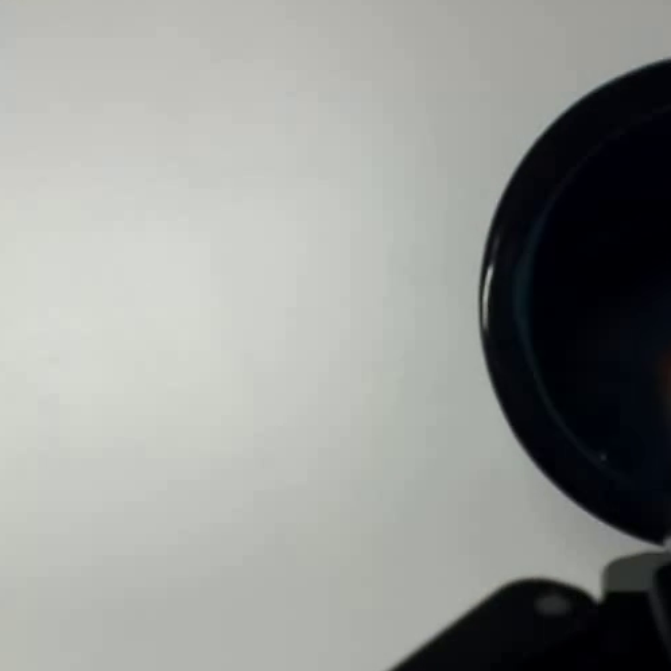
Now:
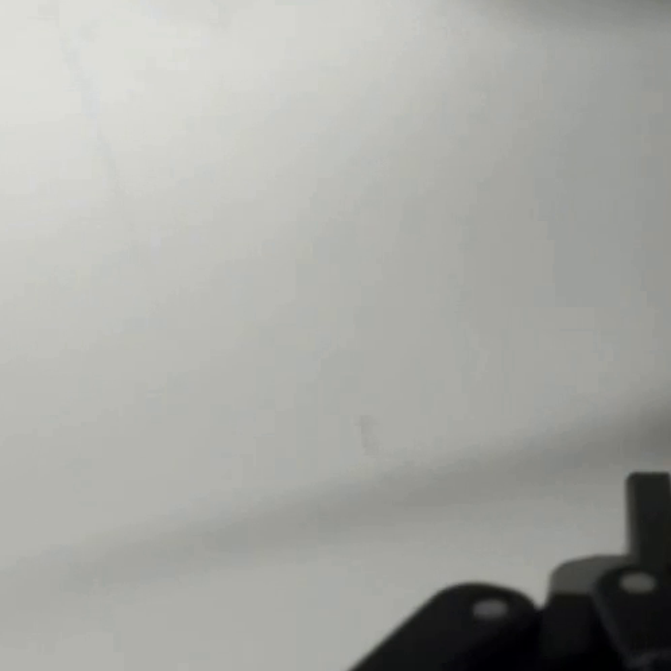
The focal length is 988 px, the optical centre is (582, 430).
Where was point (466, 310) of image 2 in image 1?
out of view
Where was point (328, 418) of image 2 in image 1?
out of view
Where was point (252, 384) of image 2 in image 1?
out of view
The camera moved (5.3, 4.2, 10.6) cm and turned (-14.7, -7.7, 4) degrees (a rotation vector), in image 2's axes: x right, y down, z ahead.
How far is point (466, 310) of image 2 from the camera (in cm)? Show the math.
Match in image 1: out of view, so can't triangulate
Depth ~ 18.7 cm
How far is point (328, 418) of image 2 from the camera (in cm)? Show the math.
Match in image 1: out of view, so can't triangulate
Depth ~ 19.3 cm
